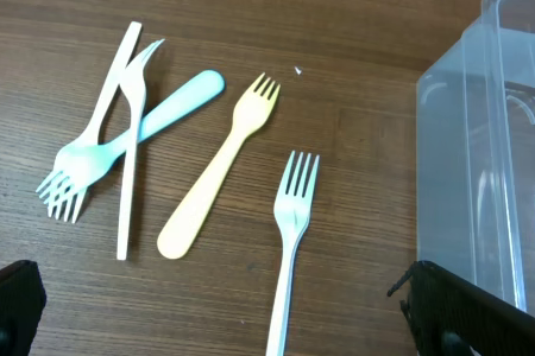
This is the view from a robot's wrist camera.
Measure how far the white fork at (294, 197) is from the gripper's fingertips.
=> I estimate 193 mm.
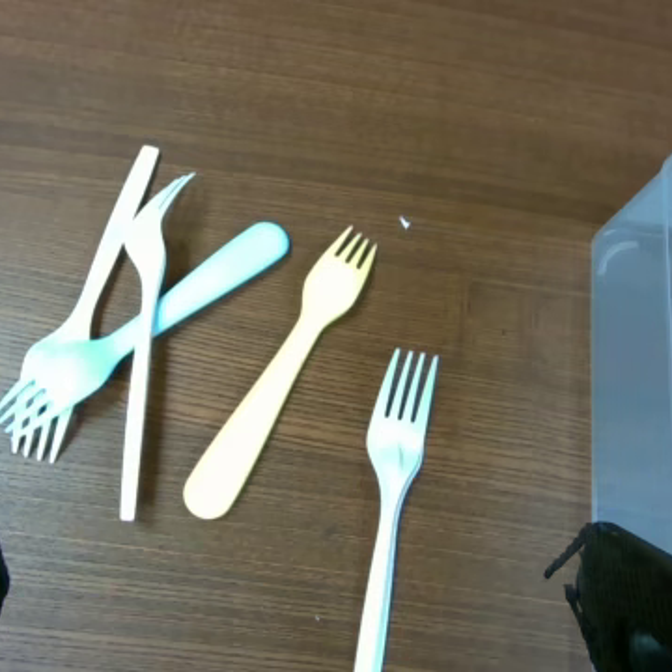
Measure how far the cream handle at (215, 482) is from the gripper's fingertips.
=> I estimate 176 mm.
